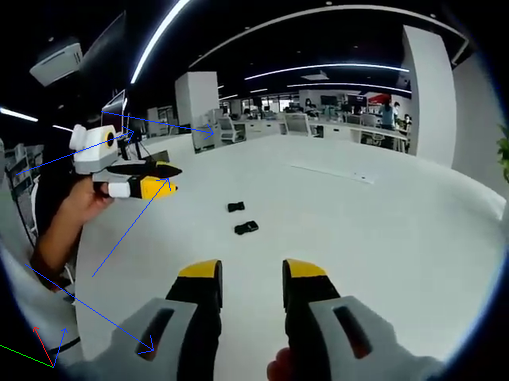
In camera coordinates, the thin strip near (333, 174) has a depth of 43.8 centimetres.
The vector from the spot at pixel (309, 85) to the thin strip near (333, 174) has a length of 531.1 centimetres.
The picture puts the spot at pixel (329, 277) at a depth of 15.3 centimetres.
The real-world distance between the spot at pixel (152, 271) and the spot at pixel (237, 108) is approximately 603.2 centimetres.
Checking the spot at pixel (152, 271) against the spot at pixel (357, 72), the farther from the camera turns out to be the spot at pixel (357, 72).
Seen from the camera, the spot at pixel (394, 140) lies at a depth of 186.4 centimetres.
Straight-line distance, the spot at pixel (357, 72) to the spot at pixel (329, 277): 528.8 centimetres.
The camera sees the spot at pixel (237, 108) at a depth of 535.9 centimetres.
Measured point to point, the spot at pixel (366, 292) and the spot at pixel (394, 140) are 287.2 centimetres apart.
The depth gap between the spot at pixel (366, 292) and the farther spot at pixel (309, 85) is 419.6 centimetres.
